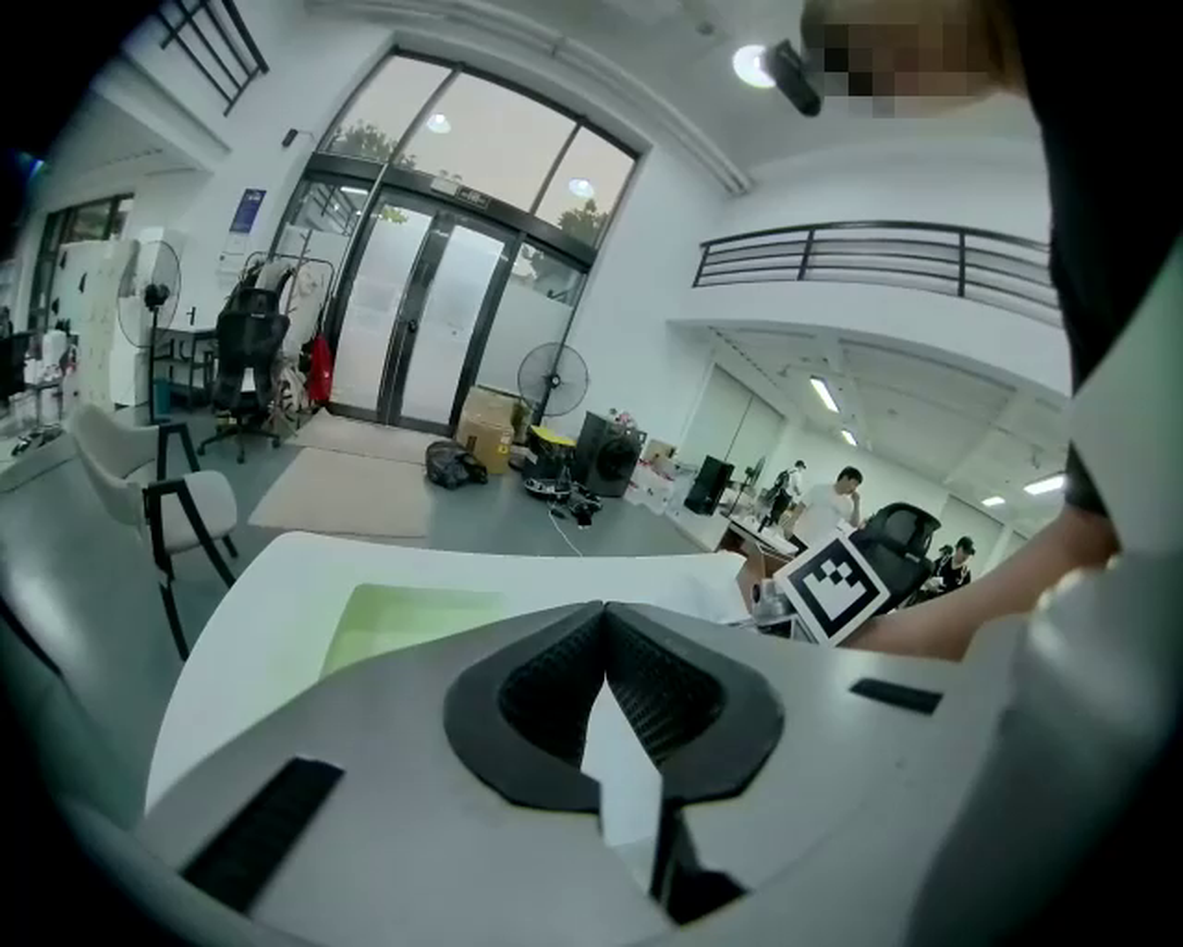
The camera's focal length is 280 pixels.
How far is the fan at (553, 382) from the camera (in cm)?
305.7
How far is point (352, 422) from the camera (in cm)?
233.3
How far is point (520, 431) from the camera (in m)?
3.49
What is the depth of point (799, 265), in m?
2.14
